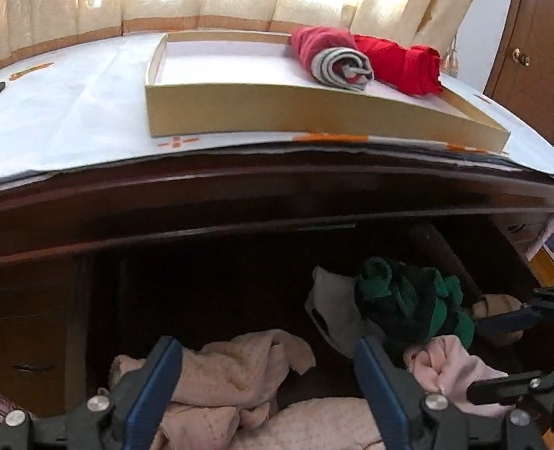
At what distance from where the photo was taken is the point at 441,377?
152mm

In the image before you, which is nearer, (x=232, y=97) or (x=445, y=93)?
(x=232, y=97)

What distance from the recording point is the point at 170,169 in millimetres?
137

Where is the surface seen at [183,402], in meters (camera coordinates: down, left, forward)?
(0.085, 0.045, 0.127)

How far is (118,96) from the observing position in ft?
0.61

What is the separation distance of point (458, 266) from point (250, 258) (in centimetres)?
25.3

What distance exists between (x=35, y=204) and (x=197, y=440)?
0.13 meters

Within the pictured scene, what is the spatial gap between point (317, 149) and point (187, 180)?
2.74 inches

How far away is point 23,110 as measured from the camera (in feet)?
0.55

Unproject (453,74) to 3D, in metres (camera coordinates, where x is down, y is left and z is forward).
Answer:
(-0.473, -0.533, 0.748)

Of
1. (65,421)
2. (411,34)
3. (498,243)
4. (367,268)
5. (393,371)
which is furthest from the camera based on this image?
(411,34)

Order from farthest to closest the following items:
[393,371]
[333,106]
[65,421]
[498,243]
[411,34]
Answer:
[411,34], [498,243], [333,106], [393,371], [65,421]

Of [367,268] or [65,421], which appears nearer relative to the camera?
[65,421]

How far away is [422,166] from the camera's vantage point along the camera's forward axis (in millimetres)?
184

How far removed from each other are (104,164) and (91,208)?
0.02m

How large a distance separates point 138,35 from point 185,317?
569 mm

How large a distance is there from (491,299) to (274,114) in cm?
26.0

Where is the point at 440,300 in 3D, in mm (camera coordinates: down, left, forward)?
(51, -117, 194)

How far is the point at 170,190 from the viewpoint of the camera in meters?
0.14

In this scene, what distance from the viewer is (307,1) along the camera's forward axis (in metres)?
0.56

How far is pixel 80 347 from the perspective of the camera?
12.7cm

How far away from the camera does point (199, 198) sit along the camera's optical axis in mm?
150

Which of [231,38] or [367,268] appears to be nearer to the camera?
[367,268]
